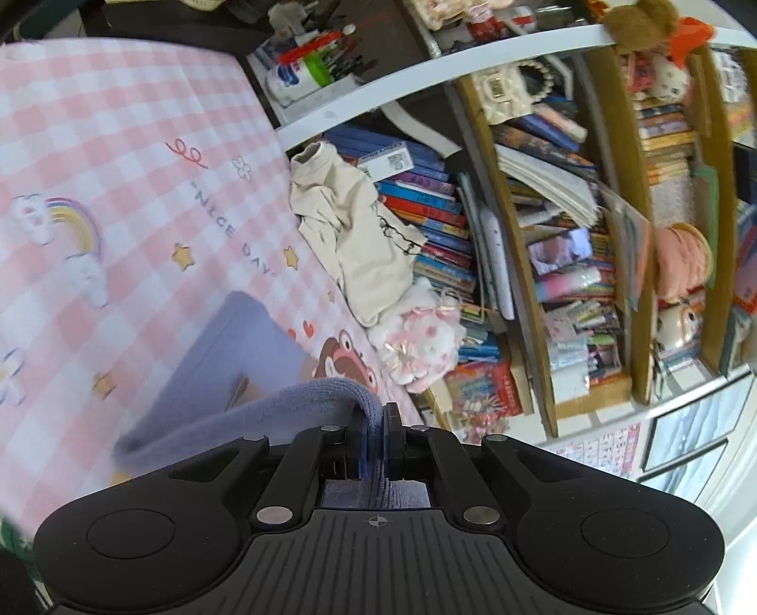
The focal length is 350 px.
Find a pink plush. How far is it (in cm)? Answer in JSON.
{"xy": [420, 341], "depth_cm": 64.3}
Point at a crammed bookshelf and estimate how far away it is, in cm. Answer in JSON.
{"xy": [543, 236], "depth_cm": 64.9}
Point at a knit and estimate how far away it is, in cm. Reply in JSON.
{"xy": [245, 359], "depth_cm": 31.0}
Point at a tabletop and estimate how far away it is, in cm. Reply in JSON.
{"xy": [118, 165], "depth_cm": 21.1}
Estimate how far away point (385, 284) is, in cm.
62.2
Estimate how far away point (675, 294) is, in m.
0.544
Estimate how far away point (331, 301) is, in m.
0.553
